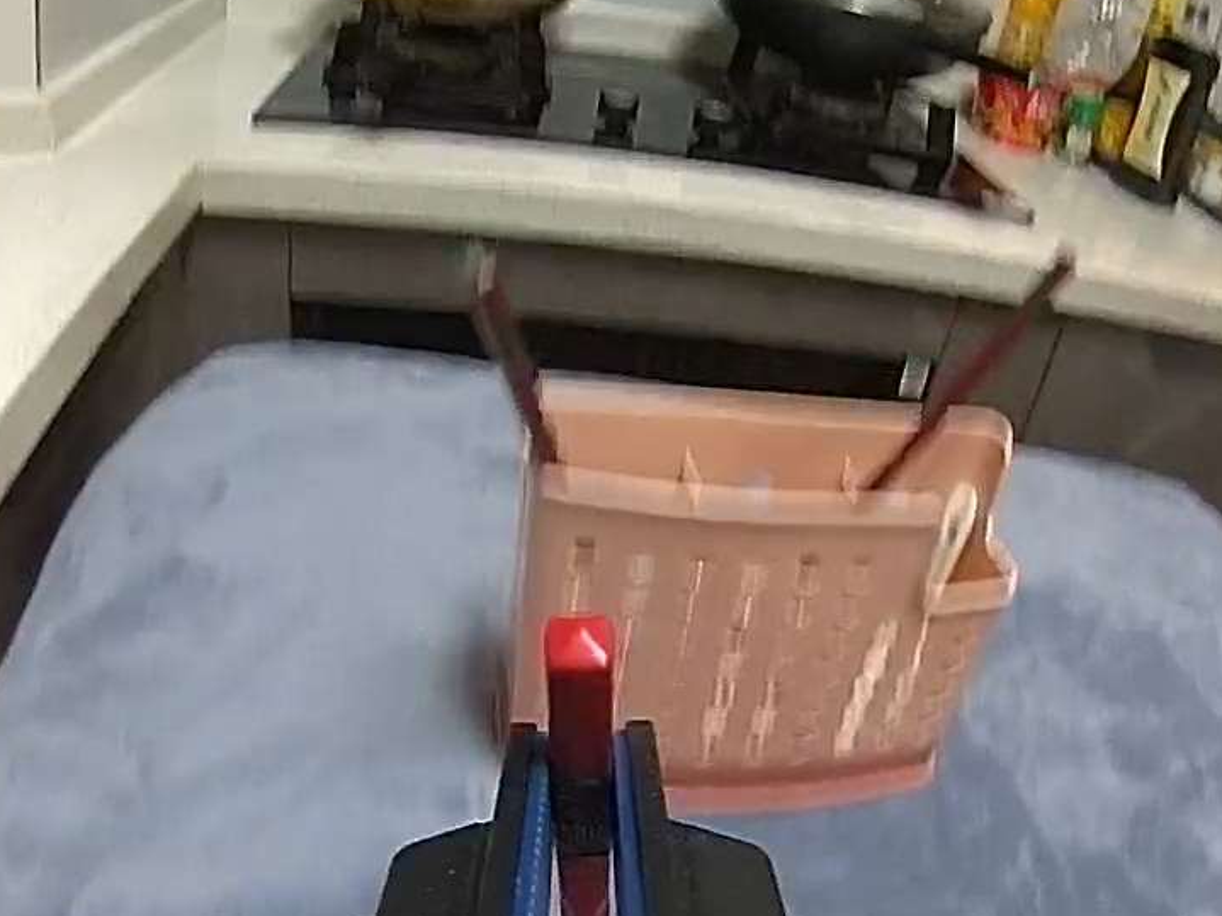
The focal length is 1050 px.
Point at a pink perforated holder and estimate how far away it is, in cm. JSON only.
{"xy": [799, 622], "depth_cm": 35.5}
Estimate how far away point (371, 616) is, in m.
0.47
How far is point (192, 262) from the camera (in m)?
0.84
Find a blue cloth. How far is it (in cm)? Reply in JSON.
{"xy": [242, 692], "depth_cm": 41.8}
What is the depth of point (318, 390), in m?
0.62
